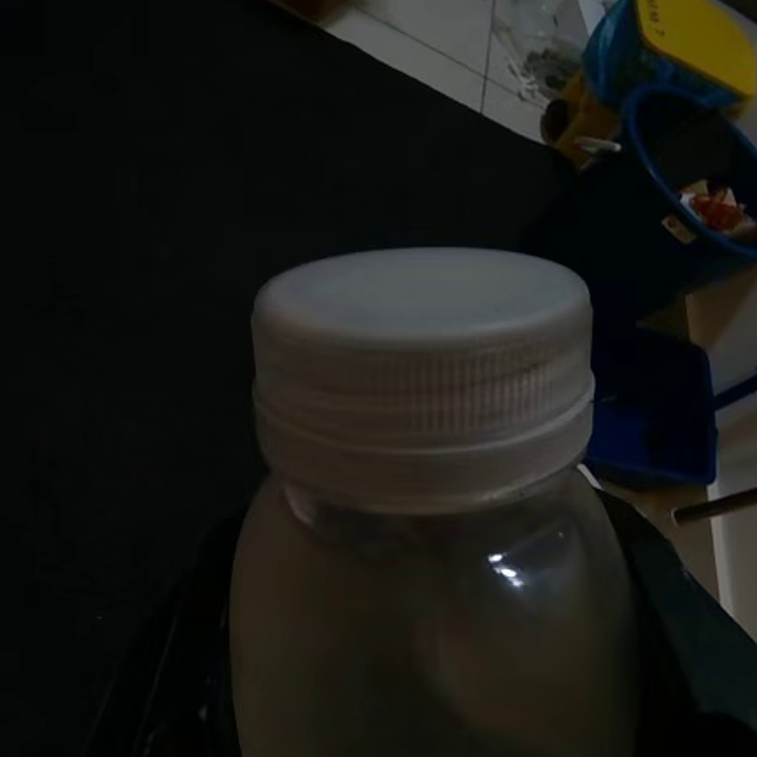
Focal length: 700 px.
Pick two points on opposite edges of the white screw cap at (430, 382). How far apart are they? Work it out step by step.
True size ≈ 3.4 cm
Opposite edges: (254, 382), (593, 382)
Size in pixels = 593 - 254 = 339 px
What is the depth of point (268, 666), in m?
0.07
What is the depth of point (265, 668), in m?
0.07
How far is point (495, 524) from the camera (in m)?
0.06
